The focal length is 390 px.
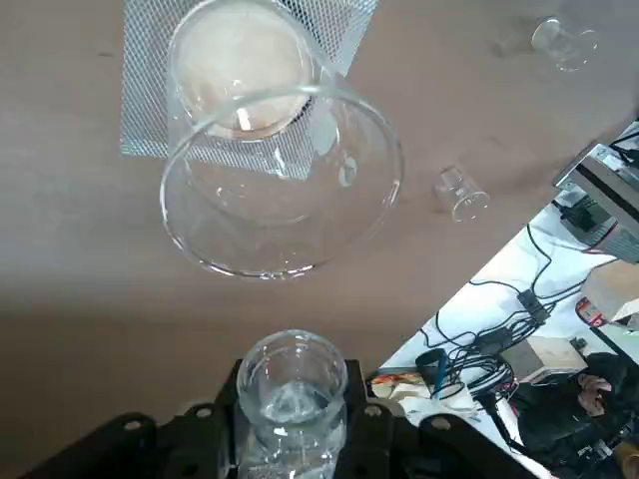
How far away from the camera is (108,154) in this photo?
374 millimetres

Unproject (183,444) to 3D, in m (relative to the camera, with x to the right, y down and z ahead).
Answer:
(-0.032, 0.047, 0.088)

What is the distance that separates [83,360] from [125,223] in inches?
12.00

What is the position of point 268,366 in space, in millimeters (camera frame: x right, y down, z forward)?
(-19, 45, 139)

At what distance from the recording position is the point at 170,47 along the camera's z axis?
0.203 m

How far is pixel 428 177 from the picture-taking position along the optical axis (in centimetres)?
51.5

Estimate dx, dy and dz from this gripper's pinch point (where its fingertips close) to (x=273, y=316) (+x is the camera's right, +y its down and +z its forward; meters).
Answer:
(-0.072, 0.074, 0.499)

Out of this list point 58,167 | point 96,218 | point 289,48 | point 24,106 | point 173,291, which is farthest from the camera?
point 173,291

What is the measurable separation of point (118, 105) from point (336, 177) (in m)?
0.250

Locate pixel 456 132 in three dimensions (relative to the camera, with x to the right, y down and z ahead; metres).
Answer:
(0.167, -0.134, 0.472)

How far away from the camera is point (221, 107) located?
0.232 meters

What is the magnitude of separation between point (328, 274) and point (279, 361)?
18.62 inches

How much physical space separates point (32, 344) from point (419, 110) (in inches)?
23.90

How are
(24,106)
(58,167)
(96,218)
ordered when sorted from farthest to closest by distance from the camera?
(96,218) > (58,167) > (24,106)

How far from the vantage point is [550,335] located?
110.0cm

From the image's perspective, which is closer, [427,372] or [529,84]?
[529,84]

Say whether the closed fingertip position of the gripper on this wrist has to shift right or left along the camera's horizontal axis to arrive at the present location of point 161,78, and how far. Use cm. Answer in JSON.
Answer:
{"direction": "left", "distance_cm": 8.0}

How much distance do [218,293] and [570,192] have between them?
1.928 feet

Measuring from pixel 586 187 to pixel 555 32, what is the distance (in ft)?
0.807

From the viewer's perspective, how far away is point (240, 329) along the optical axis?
658mm

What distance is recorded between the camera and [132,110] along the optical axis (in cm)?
22.2

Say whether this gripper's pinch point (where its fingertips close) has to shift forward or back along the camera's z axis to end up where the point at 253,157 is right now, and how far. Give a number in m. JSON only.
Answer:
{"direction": "forward", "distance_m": 0.111}

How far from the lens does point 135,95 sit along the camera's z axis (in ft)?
0.711

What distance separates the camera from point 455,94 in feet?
1.414

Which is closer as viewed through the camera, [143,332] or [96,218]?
[96,218]

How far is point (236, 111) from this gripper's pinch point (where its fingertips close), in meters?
0.162

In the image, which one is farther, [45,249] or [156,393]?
[156,393]
